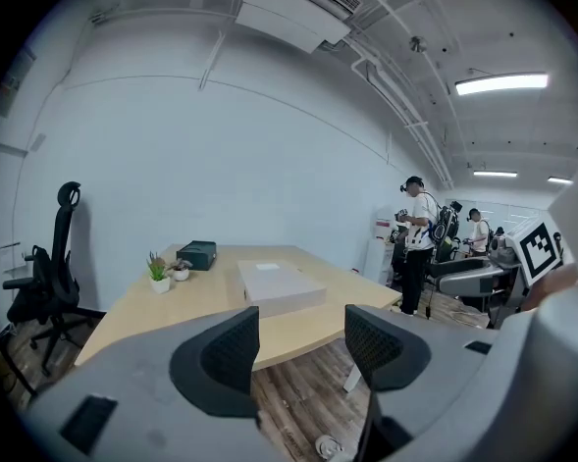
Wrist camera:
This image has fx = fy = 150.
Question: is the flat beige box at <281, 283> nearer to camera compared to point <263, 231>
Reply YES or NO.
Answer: YES

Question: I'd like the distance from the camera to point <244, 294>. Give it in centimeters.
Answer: 41.9 cm, roughly.

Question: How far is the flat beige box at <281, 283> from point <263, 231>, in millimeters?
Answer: roughly 851 mm

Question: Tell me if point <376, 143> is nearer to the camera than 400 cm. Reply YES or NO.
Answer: YES

